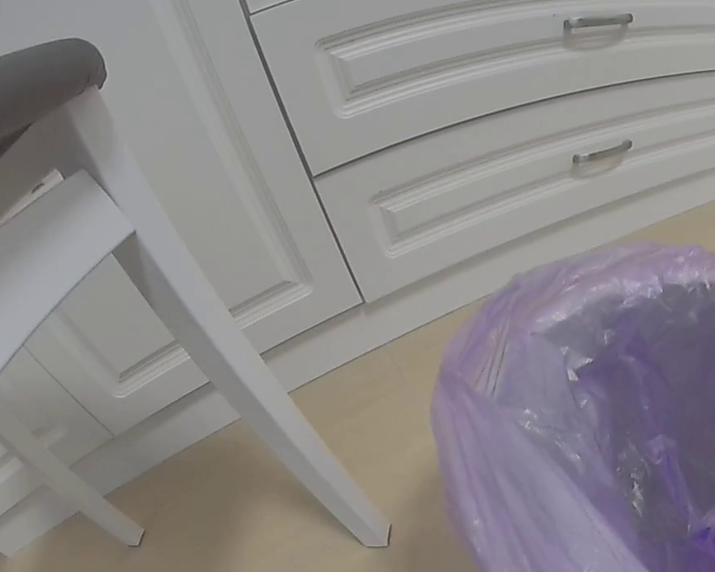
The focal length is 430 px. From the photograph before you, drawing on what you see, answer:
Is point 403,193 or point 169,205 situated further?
point 403,193

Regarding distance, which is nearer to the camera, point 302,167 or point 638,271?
point 638,271

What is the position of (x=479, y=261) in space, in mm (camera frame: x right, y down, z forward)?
(175, -40, 622)

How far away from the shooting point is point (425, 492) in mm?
411

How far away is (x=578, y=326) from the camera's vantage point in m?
0.193

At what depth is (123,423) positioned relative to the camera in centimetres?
57.3

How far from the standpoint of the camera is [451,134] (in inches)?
20.62

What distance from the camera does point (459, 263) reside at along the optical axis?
0.616 m

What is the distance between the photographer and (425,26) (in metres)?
0.459

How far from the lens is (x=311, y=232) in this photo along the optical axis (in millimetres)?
539

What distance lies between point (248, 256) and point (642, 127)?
0.594 meters

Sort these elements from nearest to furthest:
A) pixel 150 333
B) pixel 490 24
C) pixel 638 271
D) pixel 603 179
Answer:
pixel 638 271 < pixel 490 24 < pixel 150 333 < pixel 603 179

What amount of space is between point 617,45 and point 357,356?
0.578 meters

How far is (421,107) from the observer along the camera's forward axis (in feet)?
1.636

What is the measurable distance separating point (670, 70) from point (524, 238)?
0.353 m

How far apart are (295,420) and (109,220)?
0.173 metres

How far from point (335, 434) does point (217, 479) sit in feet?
0.596

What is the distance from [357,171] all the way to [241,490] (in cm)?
41.7

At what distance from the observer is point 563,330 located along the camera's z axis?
0.191 meters

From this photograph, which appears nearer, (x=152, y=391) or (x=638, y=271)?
(x=638, y=271)

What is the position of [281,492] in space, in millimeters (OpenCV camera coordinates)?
(-102, 242, 488)

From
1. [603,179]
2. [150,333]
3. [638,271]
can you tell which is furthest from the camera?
[603,179]

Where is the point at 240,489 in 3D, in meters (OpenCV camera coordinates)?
(-0.162, 0.250, 0.518)
